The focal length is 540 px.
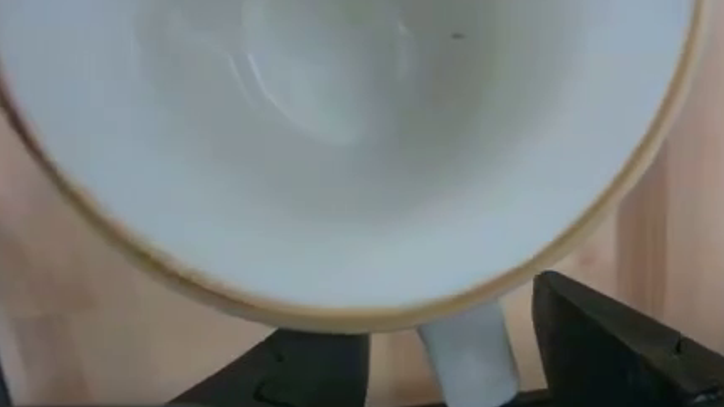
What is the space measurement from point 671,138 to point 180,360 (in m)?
0.201

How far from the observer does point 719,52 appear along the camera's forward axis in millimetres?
184

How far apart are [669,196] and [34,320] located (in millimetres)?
240

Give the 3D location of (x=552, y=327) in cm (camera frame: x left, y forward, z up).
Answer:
(-3.4, 9.3, -2.2)

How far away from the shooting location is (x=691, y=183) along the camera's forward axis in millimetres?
195

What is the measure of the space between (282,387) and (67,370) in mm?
185

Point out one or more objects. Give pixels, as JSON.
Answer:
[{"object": "empty white mug", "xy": [332, 92]}]

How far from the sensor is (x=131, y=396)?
215 millimetres

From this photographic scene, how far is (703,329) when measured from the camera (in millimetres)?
209

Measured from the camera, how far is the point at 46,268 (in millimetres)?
203

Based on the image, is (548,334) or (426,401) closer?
(548,334)

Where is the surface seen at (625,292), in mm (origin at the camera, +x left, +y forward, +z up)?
(-103, 205, -35)

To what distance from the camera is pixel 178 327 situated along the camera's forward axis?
0.208 metres

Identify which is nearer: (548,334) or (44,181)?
(548,334)

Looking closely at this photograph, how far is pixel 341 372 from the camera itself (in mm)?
79

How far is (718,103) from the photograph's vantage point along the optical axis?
188 mm

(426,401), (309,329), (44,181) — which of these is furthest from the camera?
(426,401)

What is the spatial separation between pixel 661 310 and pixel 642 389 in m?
0.166
